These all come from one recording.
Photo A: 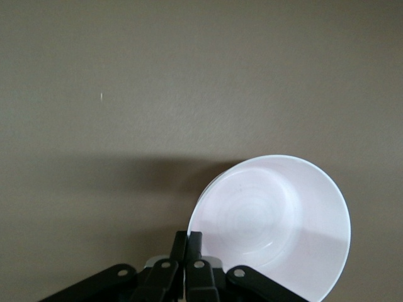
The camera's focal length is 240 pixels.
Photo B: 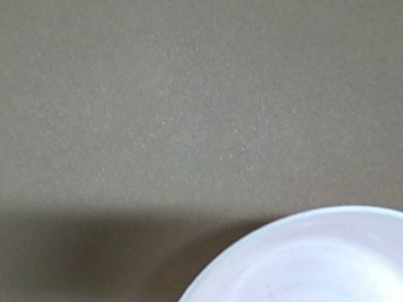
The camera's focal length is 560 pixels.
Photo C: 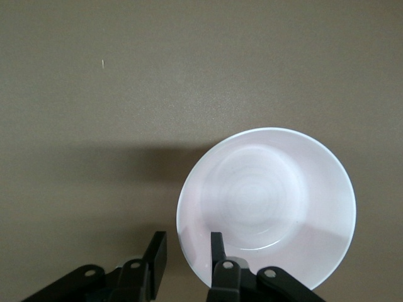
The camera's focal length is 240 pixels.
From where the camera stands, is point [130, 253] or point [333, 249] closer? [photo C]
point [333, 249]

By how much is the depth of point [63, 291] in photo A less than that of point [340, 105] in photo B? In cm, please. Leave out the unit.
11.2

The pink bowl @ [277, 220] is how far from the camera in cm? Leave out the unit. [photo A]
21.0

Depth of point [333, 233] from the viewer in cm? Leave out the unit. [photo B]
19.6

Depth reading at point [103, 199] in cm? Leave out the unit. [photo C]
19.4

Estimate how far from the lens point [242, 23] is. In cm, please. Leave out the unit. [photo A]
20.8

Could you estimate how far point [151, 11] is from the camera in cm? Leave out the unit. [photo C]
18.5

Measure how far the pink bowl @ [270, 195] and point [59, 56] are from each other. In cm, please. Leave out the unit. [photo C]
19.8

